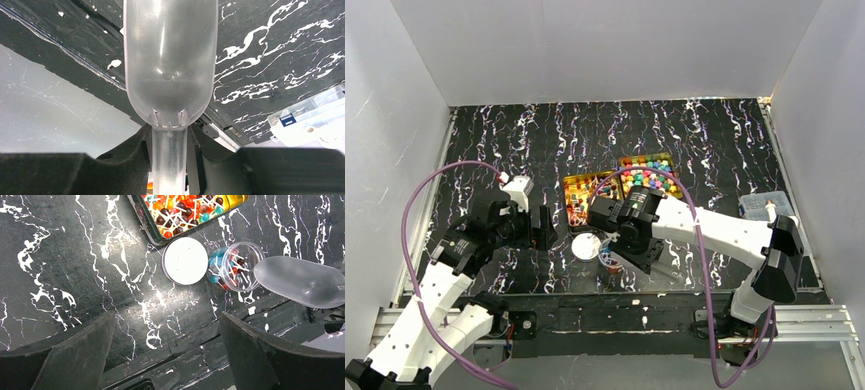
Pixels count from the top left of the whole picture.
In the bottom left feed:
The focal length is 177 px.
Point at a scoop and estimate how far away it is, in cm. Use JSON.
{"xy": [301, 281], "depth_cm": 24.2}
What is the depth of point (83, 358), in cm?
9.6
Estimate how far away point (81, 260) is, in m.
0.26
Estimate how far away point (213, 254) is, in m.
0.33
